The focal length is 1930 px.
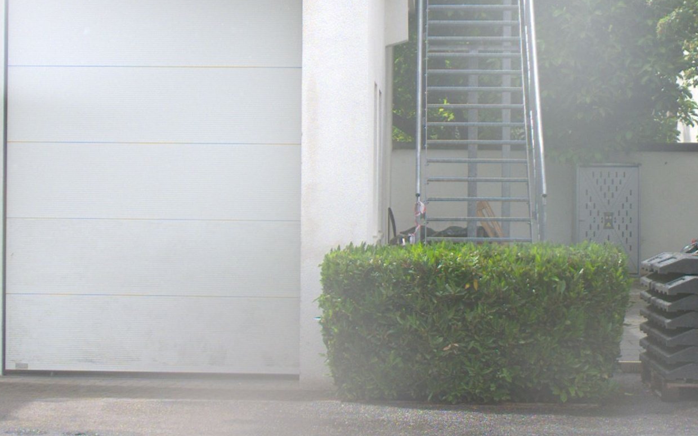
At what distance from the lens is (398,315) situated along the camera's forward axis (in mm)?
12772

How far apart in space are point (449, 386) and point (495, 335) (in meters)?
0.45

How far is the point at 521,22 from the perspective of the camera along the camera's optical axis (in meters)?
23.1

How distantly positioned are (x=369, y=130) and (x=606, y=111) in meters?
10.9

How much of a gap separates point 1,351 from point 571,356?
4.74 m

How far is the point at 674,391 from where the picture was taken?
531 inches

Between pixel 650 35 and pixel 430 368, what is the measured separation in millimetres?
13758

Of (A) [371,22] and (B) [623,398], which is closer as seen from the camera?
(B) [623,398]

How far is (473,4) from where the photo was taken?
2538 centimetres

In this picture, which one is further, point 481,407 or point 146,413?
point 481,407

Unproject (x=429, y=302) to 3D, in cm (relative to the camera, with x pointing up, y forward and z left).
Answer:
(-55, 1271, -53)

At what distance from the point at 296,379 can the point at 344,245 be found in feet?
4.52

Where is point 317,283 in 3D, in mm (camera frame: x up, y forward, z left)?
(-496, 14706, 238)

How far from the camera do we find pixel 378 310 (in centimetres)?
1272

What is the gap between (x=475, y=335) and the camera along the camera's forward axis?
12662 millimetres

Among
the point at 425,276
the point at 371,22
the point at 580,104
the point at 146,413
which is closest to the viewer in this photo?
the point at 146,413

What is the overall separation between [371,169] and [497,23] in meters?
11.2

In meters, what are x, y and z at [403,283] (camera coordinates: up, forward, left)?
(-0.43, 12.71, -0.36)

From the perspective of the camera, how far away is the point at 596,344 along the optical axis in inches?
502

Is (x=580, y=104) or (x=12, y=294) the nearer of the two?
(x=12, y=294)

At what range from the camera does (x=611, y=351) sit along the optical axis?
12.8 meters

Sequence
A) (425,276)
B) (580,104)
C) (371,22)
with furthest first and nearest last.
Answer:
1. (580,104)
2. (371,22)
3. (425,276)

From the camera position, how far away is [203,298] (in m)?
15.5
